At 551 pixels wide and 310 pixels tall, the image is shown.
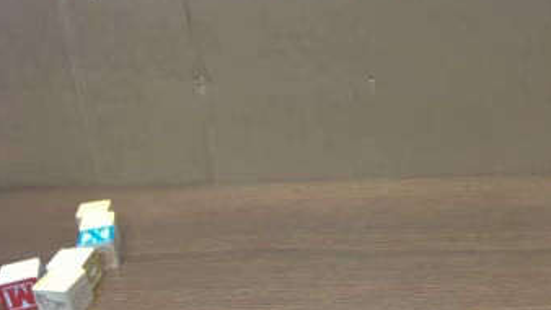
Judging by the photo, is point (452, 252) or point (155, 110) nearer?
point (452, 252)

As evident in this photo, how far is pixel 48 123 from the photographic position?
66.4cm

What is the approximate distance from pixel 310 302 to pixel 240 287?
65mm

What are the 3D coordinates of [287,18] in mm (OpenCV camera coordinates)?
(15, -145, 578)

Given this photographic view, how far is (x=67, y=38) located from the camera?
2.041 feet

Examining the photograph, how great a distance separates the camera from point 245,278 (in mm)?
458

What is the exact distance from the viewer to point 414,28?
0.562m

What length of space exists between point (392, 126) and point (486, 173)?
13.0 cm

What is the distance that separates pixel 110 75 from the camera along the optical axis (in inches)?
24.82

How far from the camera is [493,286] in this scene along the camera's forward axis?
16.01 inches

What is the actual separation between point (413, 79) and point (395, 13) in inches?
2.88

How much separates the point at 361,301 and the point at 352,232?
0.361ft

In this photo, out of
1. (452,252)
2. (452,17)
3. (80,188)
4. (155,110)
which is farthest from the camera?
(80,188)

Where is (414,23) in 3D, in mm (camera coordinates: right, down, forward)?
(149, -139, 560)

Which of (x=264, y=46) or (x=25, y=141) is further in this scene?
(x=25, y=141)

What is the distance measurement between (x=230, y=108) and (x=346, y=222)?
0.638 ft

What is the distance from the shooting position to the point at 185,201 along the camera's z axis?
62.2cm

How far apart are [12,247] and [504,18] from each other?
1.832 feet

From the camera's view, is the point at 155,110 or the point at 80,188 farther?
the point at 80,188

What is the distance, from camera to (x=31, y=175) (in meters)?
0.694

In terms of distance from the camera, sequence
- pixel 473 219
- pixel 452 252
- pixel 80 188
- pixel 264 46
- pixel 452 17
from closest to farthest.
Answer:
pixel 452 252, pixel 473 219, pixel 452 17, pixel 264 46, pixel 80 188

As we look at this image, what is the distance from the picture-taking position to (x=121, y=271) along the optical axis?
49.2cm

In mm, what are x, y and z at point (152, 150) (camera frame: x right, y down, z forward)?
(-145, -4, 657)
